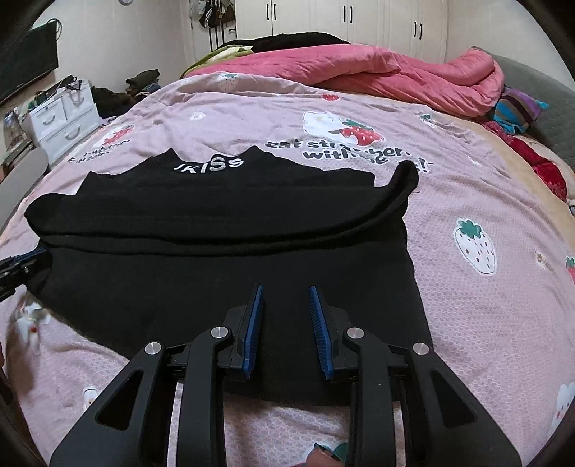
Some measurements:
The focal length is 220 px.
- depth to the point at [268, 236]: 16cm
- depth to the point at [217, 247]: 16cm
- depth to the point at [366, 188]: 19cm
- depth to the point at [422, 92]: 62cm
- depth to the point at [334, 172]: 23cm
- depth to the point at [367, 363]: 6cm
